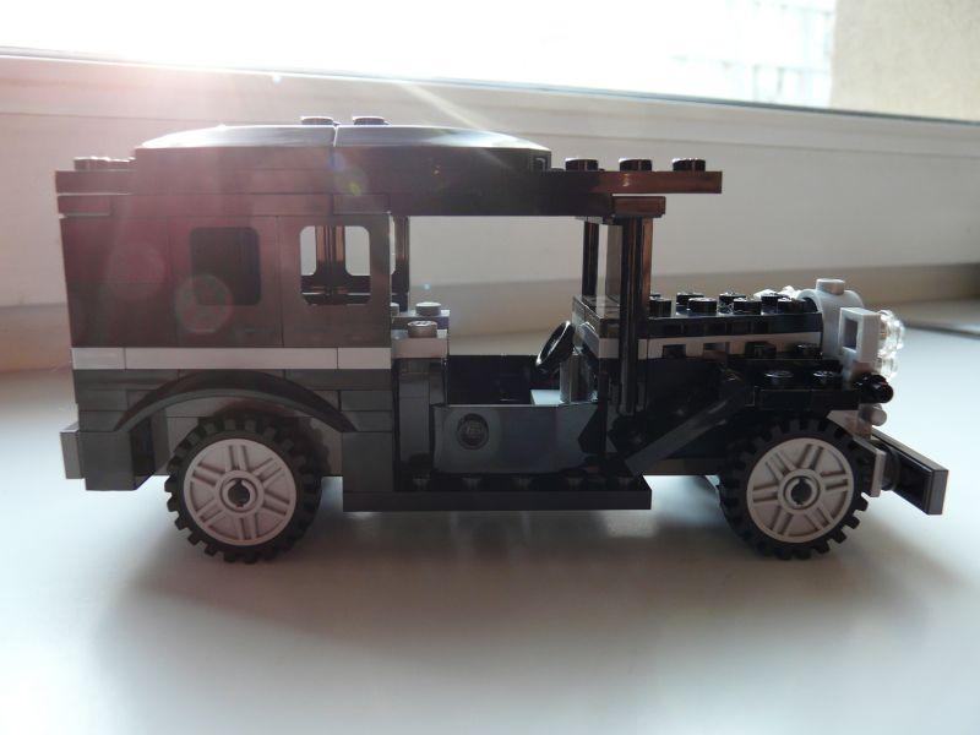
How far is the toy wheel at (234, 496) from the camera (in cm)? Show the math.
Opposite edges: (164, 487), (322, 487)
Actual size ≈ 2.6 cm
Size in the image = 322 - 164 = 158 px
Focal length ≈ 790 px
Depth = focal length × actual size / size in the image = 790 × 2.6 / 158 = 13.0 cm
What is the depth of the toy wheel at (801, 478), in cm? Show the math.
Opposite edges: (717, 487), (863, 487)
Actual size ≈ 2.5 cm
Size in the image = 863 - 717 = 146 px
Depth = focal length × actual size / size in the image = 790 × 2.5 / 146 = 13.5 cm
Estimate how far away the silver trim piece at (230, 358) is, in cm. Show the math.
Opposite edges: (124, 358), (336, 358)
Actual size ≈ 3.3 cm
Size in the image = 336 - 124 = 212 px
Depth = focal length × actual size / size in the image = 790 × 3.3 / 212 = 12.3 cm
